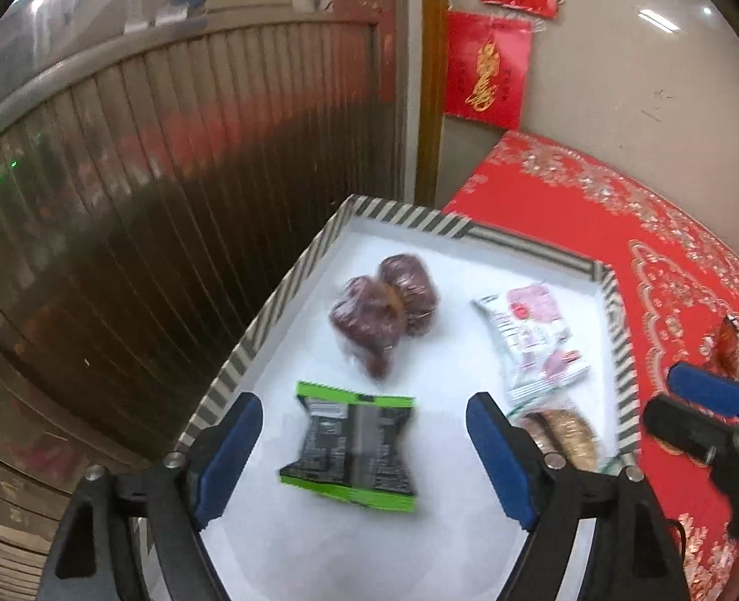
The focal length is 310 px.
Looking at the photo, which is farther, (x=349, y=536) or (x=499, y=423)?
(x=349, y=536)

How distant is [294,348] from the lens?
18.6 cm

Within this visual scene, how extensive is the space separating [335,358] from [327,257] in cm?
7.7

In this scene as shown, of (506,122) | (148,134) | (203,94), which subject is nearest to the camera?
(148,134)

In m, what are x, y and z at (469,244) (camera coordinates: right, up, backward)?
(0.078, 0.044, -0.230)

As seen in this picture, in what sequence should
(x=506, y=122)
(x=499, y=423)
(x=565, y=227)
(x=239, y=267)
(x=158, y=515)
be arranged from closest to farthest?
1. (x=158, y=515)
2. (x=499, y=423)
3. (x=565, y=227)
4. (x=239, y=267)
5. (x=506, y=122)

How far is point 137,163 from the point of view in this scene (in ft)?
0.596

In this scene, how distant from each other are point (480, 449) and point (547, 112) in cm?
68.2

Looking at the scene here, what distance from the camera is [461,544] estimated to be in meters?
0.111

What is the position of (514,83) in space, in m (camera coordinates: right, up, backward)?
(0.293, 0.437, -0.457)

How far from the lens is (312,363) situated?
0.590ft

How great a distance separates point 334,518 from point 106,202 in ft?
0.885

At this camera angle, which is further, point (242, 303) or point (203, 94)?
point (242, 303)

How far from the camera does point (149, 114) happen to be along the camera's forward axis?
0.554ft

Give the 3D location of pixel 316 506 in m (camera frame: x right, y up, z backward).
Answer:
(-0.025, -0.101, -0.127)

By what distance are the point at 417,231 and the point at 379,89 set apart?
0.383 meters

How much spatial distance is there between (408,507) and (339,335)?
0.092 m

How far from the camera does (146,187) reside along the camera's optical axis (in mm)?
200

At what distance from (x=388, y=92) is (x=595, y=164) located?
427 mm

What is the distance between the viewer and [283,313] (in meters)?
0.183

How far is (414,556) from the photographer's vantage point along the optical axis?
10.8cm

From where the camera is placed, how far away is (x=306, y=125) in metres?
0.347

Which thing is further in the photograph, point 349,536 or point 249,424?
point 349,536
